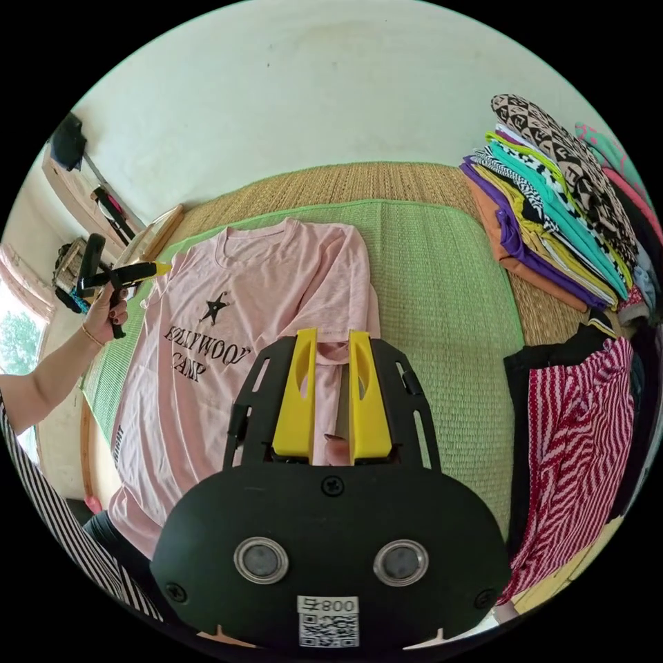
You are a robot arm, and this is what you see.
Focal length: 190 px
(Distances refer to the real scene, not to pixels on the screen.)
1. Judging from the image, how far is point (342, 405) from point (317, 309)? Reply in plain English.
Around 117mm, point to point.
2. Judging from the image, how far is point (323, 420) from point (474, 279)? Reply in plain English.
Around 264mm, point to point.
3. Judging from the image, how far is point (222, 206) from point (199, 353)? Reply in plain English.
Around 546mm, point to point.
